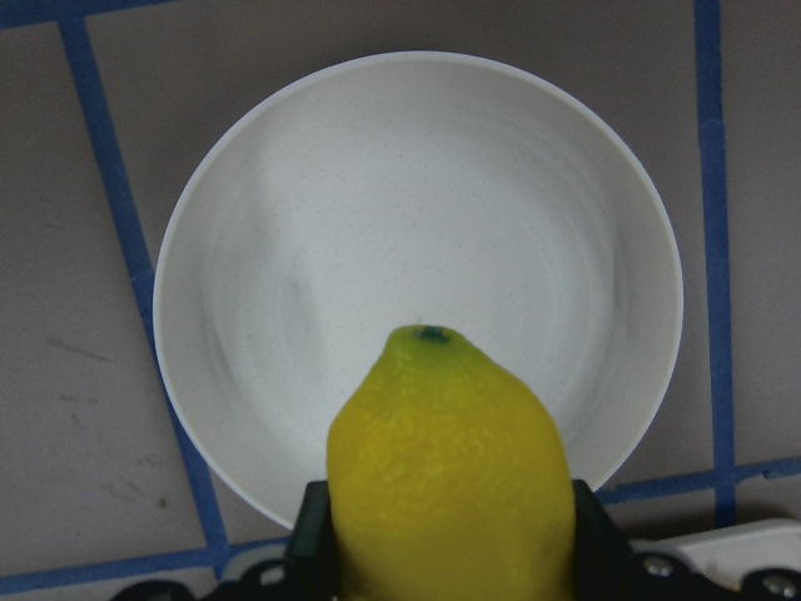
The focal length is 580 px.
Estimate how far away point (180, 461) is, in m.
0.26
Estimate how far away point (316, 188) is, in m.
0.23
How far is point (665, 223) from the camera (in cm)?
20.9
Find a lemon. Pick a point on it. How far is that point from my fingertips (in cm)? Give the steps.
Where the fingertips would meet: pixel (445, 510), depth ≈ 16.0 cm
Lemon: pixel (448, 475), depth ≈ 12.3 cm
Ahead = object depth - fingertip depth = 12.3 - 16.0 = -3.7 cm
Right of the fingertips ≈ -0.2 cm
Down from the fingertips ≈ -2.1 cm
Total distance = √(ahead² + right² + down²) = √((-3.7)² + (-0.2)² + (-2.1)²) = 4.3 cm
